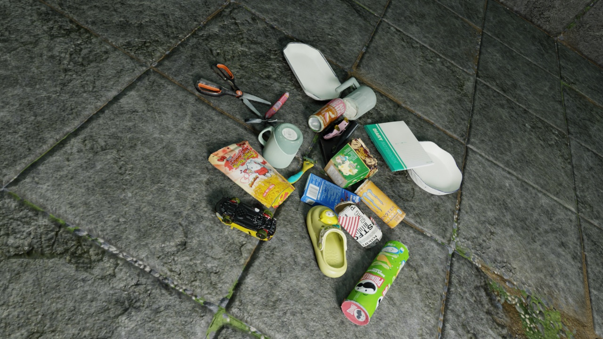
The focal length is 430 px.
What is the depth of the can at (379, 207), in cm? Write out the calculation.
Opposite edges: (360, 185), (399, 222)
Actual size ≈ 15.1 cm
Size in pixels = √((399 - 360)² + (222 - 185)²) = 54 px
Depth = focal length × actual size / size in pixels = 430 × 15.1 / 54 = 120.2 cm
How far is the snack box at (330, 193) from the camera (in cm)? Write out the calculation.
Opposite edges: (307, 179), (358, 203)
Actual size ≈ 15.2 cm
Size in pixels = √((358 - 307)² + (203 - 179)²) = 56 px
Depth = focal length × actual size / size in pixels = 430 × 15.2 / 56 = 116.7 cm
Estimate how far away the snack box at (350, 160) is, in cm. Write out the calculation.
Opposite edges: (331, 179), (368, 150)
Actual size ≈ 13.2 cm
Size in pixels = √((368 - 331)² + (179 - 150)²) = 47 px
Depth = focal length × actual size / size in pixels = 430 × 13.2 / 47 = 120.8 cm
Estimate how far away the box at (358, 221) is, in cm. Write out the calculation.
Opposite edges: (338, 203), (377, 242)
Actual size ≈ 13.9 cm
Size in pixels = √((377 - 338)² + (242 - 203)²) = 55 px
Depth = focal length × actual size / size in pixels = 430 × 13.9 / 55 = 108.7 cm
